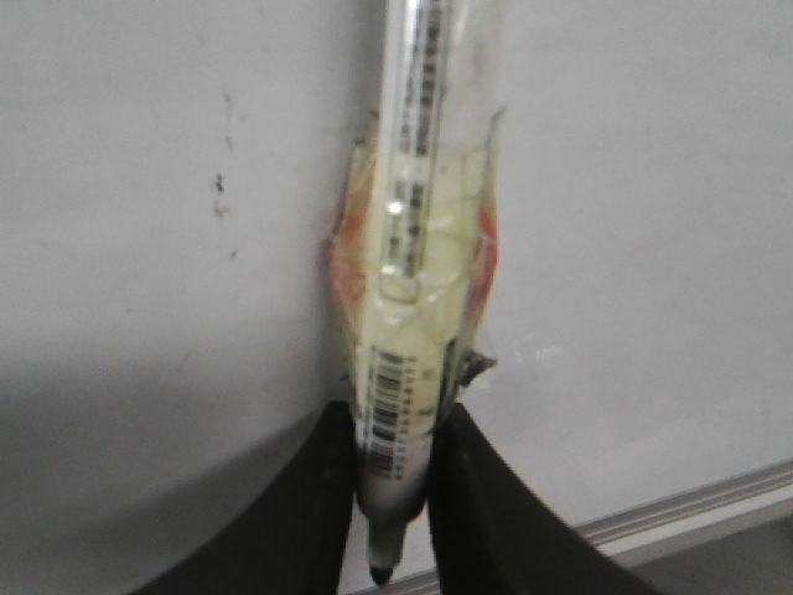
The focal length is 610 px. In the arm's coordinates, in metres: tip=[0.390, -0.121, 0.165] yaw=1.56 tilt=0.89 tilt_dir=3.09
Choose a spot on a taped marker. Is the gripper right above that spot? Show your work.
Taped marker: at (403, 322)
Spot straight below the gripper: (395, 446)
Error right in the picture ~ -0.002 m
Error up in the picture ~ 0.008 m
Picture right, in the arm's axes = (cos(yaw), sin(yaw)) = (cos(1.56), sin(1.56)) = (0.011, 1.000)
Picture up, in the arm's axes = (-sin(yaw), cos(yaw)) = (-1.000, 0.011)
Move = error right * picture right + error up * picture up = -0.002 * (0.011, 1.000) + 0.008 * (-1.000, 0.011) = (-0.008, -0.002) m
Goal = tip + move = (0.390, -0.121) + (-0.008, -0.002) = (0.382, -0.123) m
Distance to move = sqrt((-0.008)**2 + (-0.002)**2) = 0.008 m
Lined up (within 0.02 m)? 0.008 < 0.02, so yes
